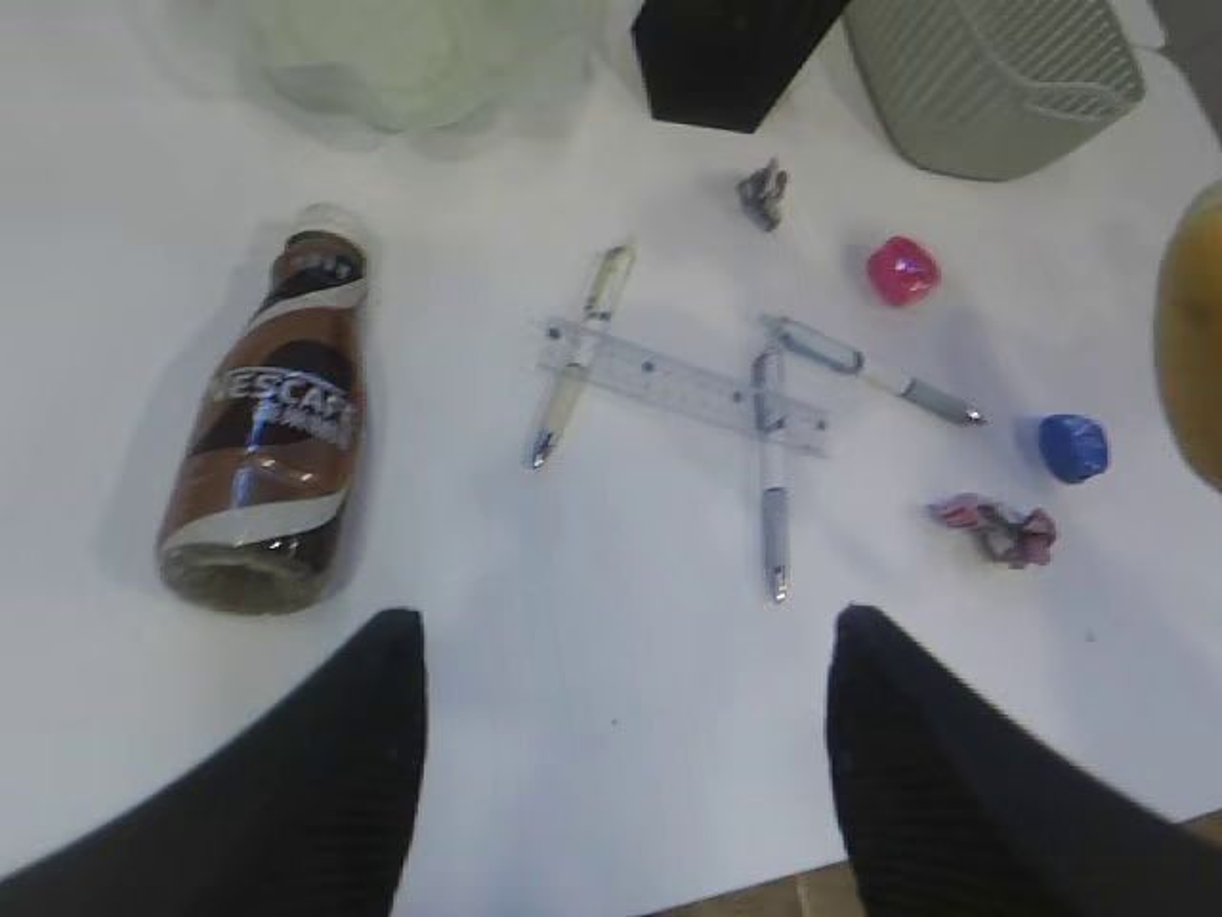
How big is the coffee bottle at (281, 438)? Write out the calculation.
Actual size ~ 16.5 cm
Endpoints: (227, 609), (352, 216)
Apparent size = sqrt((352 - 227)**2 + (609 - 216)**2) = 412 px
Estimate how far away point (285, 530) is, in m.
0.306
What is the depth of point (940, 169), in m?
0.634
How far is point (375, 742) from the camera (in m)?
0.096
